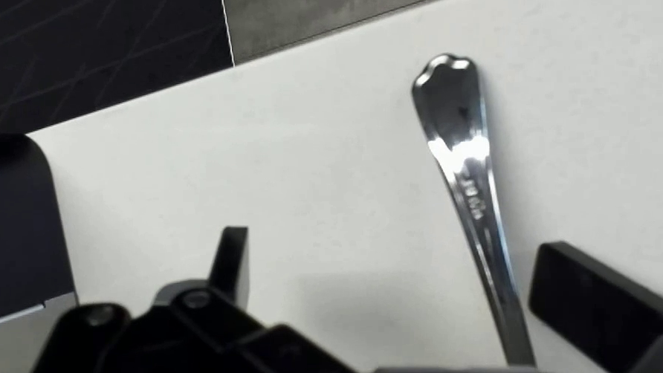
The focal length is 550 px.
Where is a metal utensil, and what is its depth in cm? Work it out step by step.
Position in the image: (480, 214)
Opposite edges: (438, 55), (500, 341)
Apparent size = √((500 − 438)² + (341 − 55)²) = 293 px
Actual size ≈ 8.6 cm
Distance from the camera = focal length × actual size / apparent size = 550 × 8.6 / 293 = 16.1 cm
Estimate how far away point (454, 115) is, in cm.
15.9
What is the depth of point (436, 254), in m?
0.172
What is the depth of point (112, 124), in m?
0.240
